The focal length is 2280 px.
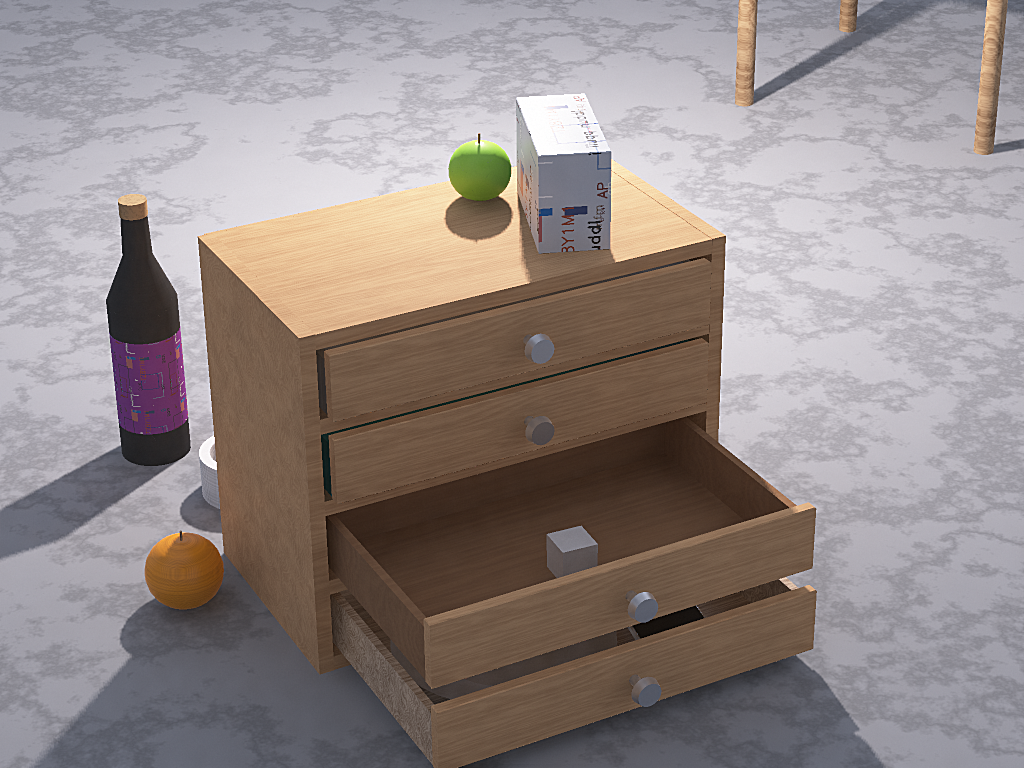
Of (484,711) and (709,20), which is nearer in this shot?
(484,711)

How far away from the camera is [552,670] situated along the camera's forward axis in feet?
6.582

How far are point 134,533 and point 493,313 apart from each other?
21.17 inches

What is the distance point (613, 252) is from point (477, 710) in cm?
45.1

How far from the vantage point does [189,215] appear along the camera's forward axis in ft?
10.128

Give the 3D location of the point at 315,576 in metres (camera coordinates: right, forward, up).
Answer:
(-0.181, 2.095, -0.177)

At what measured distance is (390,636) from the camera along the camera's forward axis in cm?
202.0

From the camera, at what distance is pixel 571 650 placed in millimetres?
2136

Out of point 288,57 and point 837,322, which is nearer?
point 837,322

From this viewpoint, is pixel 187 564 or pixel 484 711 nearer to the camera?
pixel 484 711

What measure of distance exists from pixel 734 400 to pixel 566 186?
0.589 metres

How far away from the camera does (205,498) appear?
242.8cm

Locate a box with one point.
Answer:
(563, 173)

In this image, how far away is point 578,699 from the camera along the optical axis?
79.81 inches

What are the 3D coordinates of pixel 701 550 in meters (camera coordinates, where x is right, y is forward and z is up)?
(0.169, 2.035, -0.149)

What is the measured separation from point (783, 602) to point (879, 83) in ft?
5.187

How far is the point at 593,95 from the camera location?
3.468m

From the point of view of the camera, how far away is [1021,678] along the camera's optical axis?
6.987 feet
